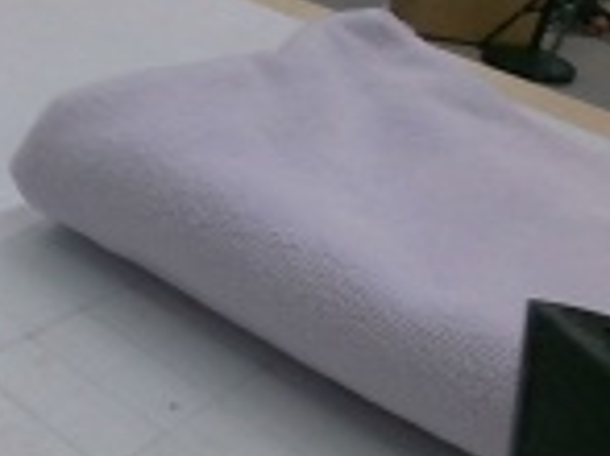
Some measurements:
Estimate how far from the lens point (x=583, y=259) is. In cm, please.
Answer: The picture puts point (x=583, y=259) at a depth of 25.3 centimetres.
Is it the case that point (x=234, y=22) lies farther from the camera than point (x=56, y=172)? Return a boolean.
Answer: true
what is distance between point (x=56, y=172) and point (x=31, y=114)
In cm, please.
Answer: distance from point (x=56, y=172) to point (x=31, y=114) is roughly 10.6 centimetres
In this photo, does point (x=31, y=114) lie less than 50 centimetres from the point the shot was taken from? Return a boolean.
Answer: true
From the viewpoint of this shot, is point (x=508, y=47) under 200 centimetres away? Return a boolean.
Answer: false
Tell me the distance from the viewpoint to point (x=22, y=288). In cm, please.
Answer: Measured from the camera, point (x=22, y=288) is 24.2 centimetres away.
